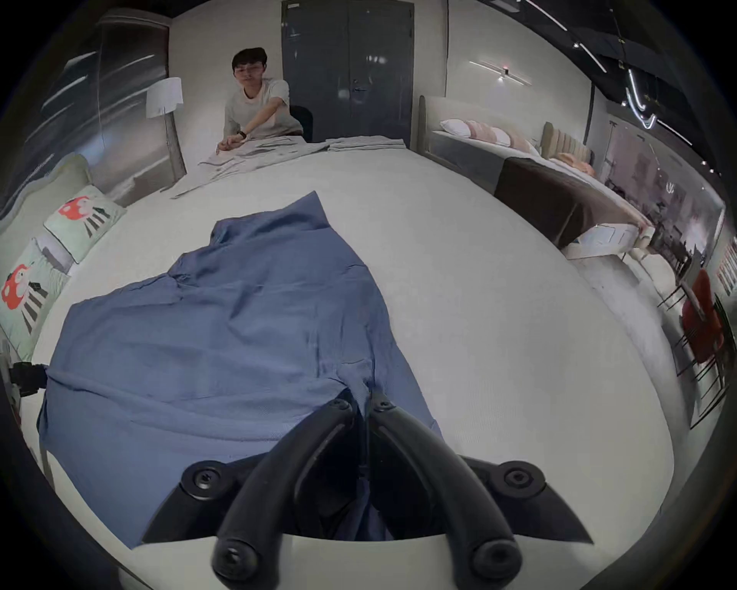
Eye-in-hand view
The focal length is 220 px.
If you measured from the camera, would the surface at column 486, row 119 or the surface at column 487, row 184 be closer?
the surface at column 487, row 184
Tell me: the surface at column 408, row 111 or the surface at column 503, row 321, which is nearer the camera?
the surface at column 503, row 321
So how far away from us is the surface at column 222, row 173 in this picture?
roughly 0.611 metres
